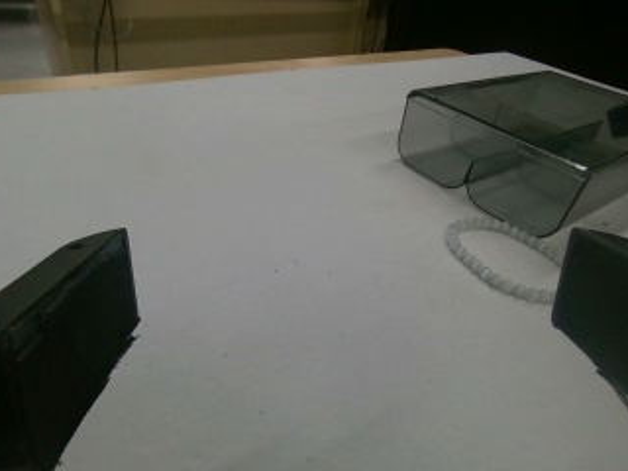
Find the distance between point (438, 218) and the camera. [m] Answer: Maybe 0.255 metres.
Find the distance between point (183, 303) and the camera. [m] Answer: Maybe 0.175 metres.
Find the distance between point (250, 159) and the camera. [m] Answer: Maybe 0.284 metres.
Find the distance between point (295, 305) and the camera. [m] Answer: Maybe 0.184 metres.
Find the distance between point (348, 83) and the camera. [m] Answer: Maybe 0.448 metres.
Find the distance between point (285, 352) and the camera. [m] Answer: Maybe 0.163 metres.
